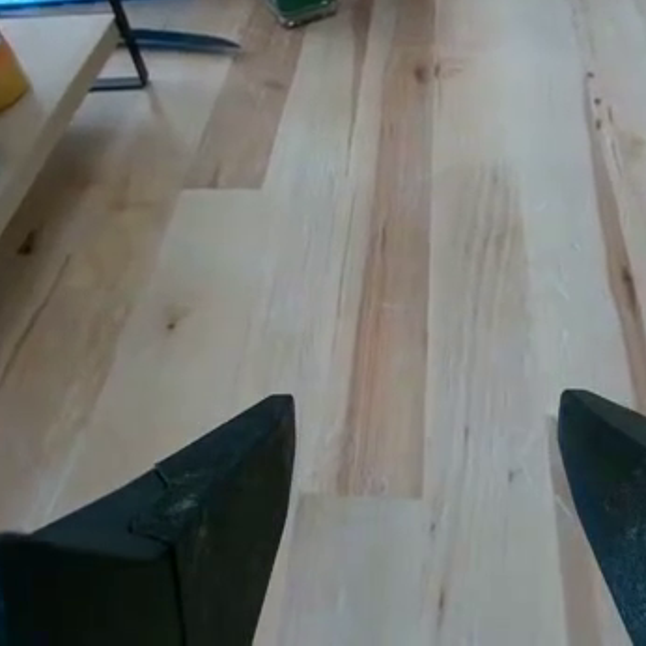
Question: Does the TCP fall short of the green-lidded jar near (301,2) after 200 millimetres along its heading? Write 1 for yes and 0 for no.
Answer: 1

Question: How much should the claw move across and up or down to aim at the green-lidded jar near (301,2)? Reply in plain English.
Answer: It needs 55 millimetres to the left and 115 millimetres up.

